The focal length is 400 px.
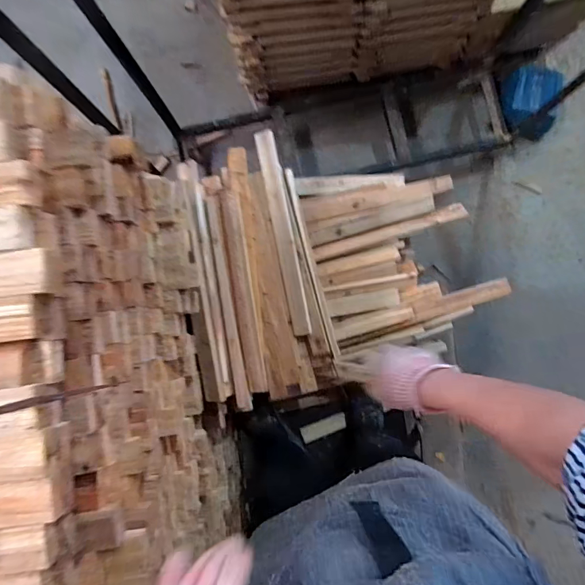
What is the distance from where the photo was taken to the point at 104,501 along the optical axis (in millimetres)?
453

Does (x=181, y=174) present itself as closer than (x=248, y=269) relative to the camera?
Yes

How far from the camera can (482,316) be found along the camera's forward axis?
6.970 feet

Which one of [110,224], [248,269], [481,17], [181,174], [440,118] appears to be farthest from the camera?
[440,118]

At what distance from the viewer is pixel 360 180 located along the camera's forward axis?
1223 mm

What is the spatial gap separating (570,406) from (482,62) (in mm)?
1984

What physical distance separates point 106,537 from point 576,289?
2.354 meters

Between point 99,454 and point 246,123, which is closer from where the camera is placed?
point 99,454

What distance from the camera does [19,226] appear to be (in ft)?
1.248

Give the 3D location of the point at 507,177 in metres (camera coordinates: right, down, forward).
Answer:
(1.140, -0.610, 2.095)

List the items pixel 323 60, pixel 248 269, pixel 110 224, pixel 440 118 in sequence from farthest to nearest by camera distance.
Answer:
pixel 440 118
pixel 323 60
pixel 248 269
pixel 110 224

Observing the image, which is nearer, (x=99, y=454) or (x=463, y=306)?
(x=99, y=454)

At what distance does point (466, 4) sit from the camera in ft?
5.066

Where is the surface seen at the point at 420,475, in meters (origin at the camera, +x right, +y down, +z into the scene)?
(0.196, 0.279, 0.602)

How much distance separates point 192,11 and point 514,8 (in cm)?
154.6

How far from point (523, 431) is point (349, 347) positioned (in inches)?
27.88

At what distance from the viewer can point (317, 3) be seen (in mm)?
1568

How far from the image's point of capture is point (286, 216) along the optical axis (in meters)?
1.005

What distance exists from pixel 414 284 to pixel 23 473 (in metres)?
0.946

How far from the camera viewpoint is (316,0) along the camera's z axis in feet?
5.047

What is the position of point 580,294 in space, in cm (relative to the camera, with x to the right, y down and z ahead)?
(149.9, 1.0, 206.1)

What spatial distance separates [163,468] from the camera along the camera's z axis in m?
0.658

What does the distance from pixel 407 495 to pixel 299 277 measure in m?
0.606
